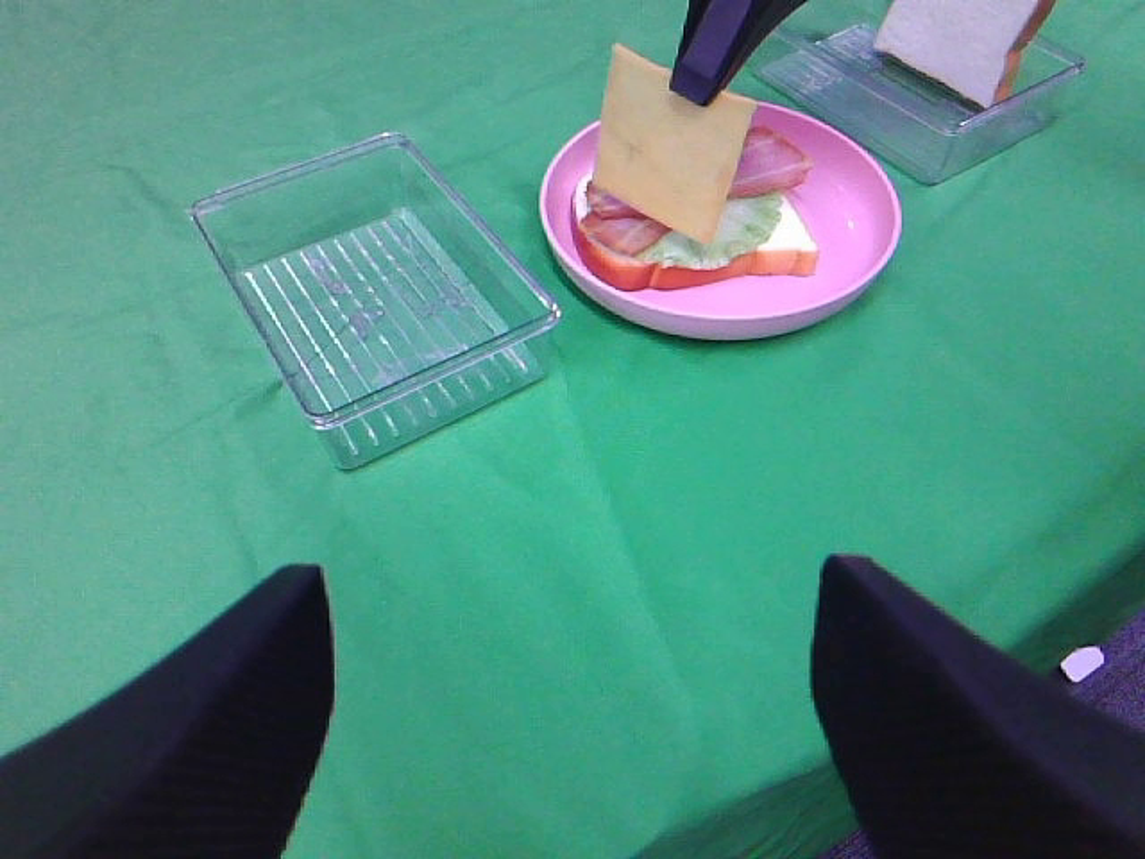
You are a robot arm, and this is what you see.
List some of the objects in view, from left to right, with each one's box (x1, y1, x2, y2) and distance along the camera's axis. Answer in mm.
- clear plastic basket: [191, 132, 560, 469]; 506 mm
- pink plate: [540, 104, 902, 340]; 547 mm
- ham slice: [581, 125, 812, 256]; 533 mm
- lettuce leaf: [637, 191, 782, 268]; 511 mm
- clear plastic basket: [751, 0, 1084, 184]; 611 mm

